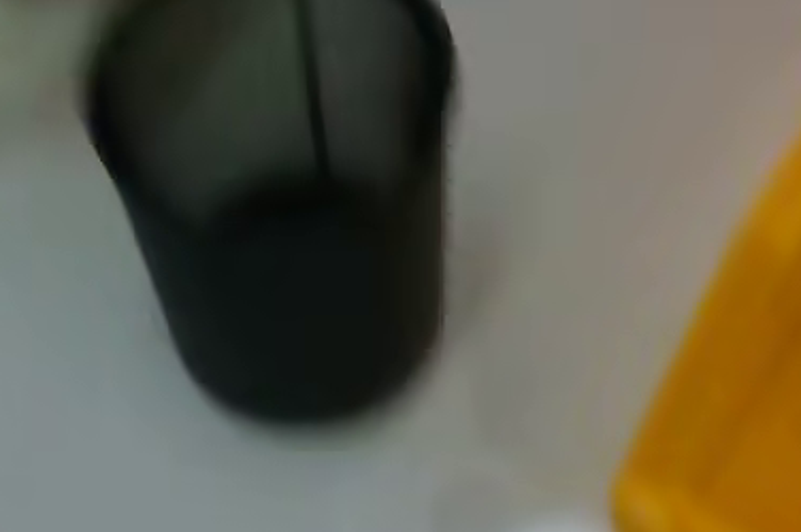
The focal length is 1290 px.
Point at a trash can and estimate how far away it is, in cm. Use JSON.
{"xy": [273, 77], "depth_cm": 34.4}
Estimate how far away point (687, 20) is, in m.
0.41
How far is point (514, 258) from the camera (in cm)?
37.4
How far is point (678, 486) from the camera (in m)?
0.28
